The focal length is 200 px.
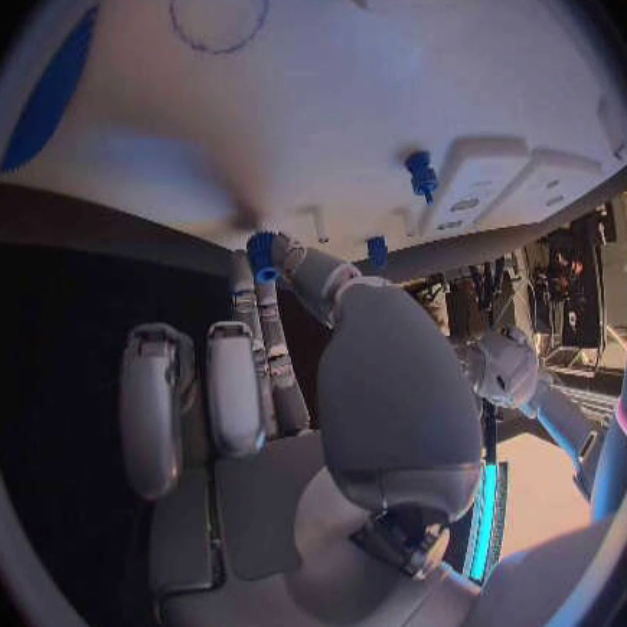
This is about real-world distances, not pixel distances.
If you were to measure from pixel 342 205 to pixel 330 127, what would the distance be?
59mm

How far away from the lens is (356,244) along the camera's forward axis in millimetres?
195

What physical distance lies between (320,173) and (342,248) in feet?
0.368

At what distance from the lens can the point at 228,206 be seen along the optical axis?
9.6 cm

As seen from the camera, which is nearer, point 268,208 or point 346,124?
point 346,124

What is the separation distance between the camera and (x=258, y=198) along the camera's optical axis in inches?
3.83

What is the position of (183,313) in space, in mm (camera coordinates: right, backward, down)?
(-125, -163, -1)

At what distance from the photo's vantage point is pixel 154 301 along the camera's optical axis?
134 mm

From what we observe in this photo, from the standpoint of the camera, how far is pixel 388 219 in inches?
5.91

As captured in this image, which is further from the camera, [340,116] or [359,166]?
[359,166]

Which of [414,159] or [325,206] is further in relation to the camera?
[325,206]

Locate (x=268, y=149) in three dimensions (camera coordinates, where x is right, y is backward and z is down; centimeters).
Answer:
(-1.8, -6.9, -5.4)

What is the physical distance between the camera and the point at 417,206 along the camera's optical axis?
134 mm

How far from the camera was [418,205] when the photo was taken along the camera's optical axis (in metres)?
0.131

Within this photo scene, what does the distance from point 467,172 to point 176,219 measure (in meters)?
0.167

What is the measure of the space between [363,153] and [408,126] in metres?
0.024

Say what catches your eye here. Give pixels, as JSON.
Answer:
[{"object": "board", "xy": [306, 92]}]

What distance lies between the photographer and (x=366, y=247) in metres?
0.209
